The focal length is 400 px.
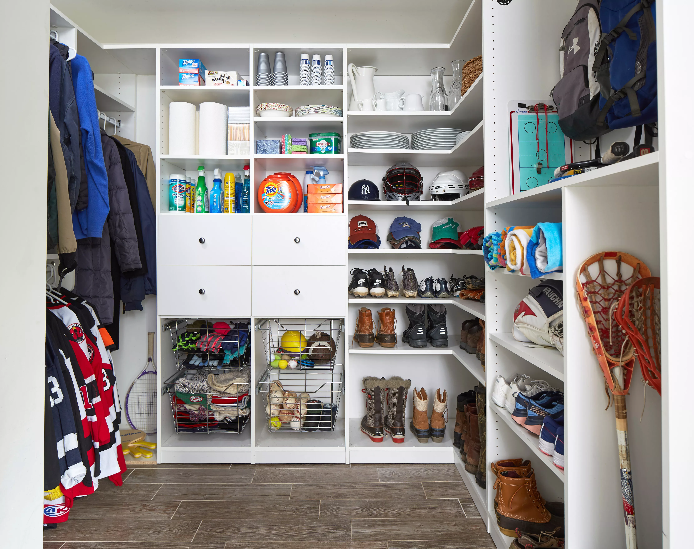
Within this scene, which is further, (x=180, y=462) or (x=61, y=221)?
(x=180, y=462)

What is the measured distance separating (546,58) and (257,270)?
172 centimetres

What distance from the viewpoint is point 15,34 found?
66cm

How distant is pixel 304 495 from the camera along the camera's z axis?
6.50 ft

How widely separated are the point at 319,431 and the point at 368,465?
377 mm

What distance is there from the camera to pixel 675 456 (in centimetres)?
73

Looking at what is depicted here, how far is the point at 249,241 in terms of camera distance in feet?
7.55

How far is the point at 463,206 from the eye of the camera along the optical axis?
8.07 ft

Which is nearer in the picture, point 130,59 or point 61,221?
point 61,221

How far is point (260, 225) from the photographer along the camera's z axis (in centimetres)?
230

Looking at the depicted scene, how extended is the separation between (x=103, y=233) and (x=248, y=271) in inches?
29.1

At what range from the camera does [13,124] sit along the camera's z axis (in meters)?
0.67

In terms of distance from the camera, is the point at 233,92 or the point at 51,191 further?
the point at 233,92

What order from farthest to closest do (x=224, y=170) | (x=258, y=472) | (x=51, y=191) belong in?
(x=224, y=170) > (x=258, y=472) > (x=51, y=191)

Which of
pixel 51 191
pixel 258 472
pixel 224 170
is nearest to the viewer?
pixel 51 191

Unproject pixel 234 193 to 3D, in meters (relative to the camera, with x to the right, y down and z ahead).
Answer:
(-0.66, -0.48, 2.40)

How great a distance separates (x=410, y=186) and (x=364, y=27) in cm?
94

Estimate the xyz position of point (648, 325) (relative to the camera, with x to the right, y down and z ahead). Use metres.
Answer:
(0.73, 0.12, 0.98)

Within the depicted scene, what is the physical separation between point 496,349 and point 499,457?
0.46m

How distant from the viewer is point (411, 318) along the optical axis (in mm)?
2496

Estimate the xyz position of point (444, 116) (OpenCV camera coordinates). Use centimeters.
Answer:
(57, -92, 236)

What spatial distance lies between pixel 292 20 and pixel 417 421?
2399 millimetres

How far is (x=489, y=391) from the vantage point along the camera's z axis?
174 centimetres
